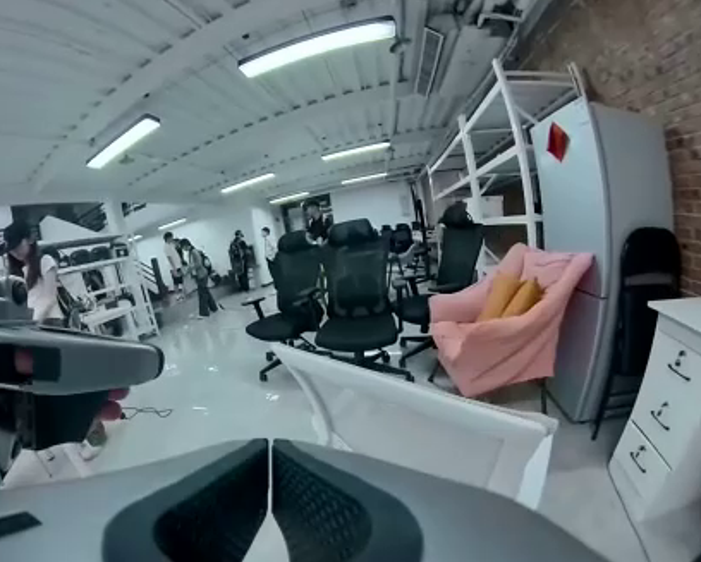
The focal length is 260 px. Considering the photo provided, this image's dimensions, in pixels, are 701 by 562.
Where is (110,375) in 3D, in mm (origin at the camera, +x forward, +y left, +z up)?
(92, 123, -48)

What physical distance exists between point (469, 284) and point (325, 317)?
3.684 feet

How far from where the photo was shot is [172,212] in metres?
4.397

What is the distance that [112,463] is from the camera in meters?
0.907

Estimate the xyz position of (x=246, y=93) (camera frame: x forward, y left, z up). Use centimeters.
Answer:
(270.3, 111.1, 234.4)

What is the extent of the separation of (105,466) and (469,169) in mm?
3764

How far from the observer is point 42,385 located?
2.40 inches

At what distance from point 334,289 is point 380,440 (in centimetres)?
159.2

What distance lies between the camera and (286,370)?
2106 mm

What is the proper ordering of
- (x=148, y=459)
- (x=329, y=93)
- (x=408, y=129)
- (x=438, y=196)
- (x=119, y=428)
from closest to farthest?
(x=148, y=459), (x=119, y=428), (x=329, y=93), (x=438, y=196), (x=408, y=129)

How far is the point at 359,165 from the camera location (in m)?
5.350

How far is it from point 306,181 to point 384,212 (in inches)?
68.71

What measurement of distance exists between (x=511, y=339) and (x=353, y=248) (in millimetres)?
1225

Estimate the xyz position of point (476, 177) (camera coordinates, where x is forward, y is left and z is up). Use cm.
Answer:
(245.4, -122.2, 97.1)

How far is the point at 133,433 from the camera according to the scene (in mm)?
1203

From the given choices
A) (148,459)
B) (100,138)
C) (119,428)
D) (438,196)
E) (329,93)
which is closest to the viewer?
(148,459)

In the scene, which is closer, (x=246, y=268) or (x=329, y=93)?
(x=329, y=93)

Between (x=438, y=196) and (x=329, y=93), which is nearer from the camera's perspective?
(x=329, y=93)

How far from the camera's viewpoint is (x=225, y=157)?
166.35 inches

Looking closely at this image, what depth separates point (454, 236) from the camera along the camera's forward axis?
7.087 ft

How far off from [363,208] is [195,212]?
3.517 m

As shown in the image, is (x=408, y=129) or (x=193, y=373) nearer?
(x=193, y=373)

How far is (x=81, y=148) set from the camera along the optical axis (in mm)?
1992
